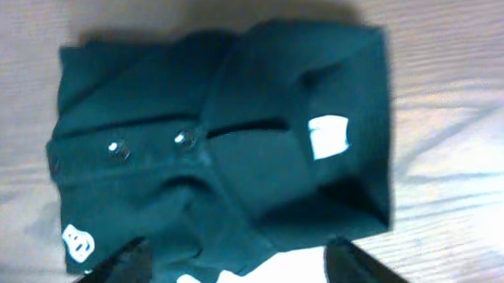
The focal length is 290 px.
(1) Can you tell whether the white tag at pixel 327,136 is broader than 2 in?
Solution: no
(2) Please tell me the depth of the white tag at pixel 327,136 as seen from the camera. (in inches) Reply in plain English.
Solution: The depth of the white tag at pixel 327,136 is 8.5 in.
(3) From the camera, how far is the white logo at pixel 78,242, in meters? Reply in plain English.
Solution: The white logo at pixel 78,242 lies at roughly 0.190 m from the camera.
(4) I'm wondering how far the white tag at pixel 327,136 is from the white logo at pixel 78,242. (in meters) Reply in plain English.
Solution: The white tag at pixel 327,136 lies at a distance from the white logo at pixel 78,242 of about 0.190 m.
